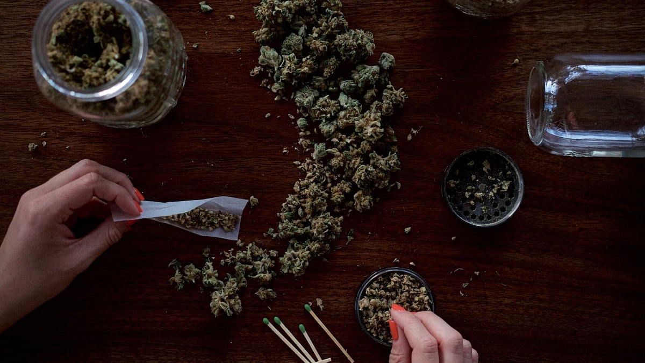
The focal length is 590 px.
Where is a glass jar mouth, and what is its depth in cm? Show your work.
Pixel: (536, 103)
Edge pixels: (535, 144), (538, 61)
Size in pixels = √((538 − 535)² + (144 − 61)²) = 83 px
Actual size ≈ 5.4 cm
Depth = focal length × actual size ÷ size in pixels = 590 × 5.4 ÷ 83 = 38.4 cm
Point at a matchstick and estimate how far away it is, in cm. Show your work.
Pixel: (294, 339)
Edge pixels: (274, 317), (315, 362)
Size in pixels = √((315 − 274)² + (362 − 317)²) = 61 px
Actual size ≈ 4.0 cm
Depth = focal length × actual size ÷ size in pixels = 590 × 4.0 ÷ 61 = 38.7 cm
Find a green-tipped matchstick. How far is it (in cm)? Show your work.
Pixel: (328, 332)
Edge pixels: (304, 304), (352, 362)
Size in pixels = √((352 − 304)² + (362 − 304)²) = 75 px
Actual size ≈ 5.0 cm
Depth = focal length × actual size ÷ size in pixels = 590 × 5.0 ÷ 75 = 39.3 cm
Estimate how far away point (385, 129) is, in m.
0.388
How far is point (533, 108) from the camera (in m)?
0.388
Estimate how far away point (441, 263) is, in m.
0.398
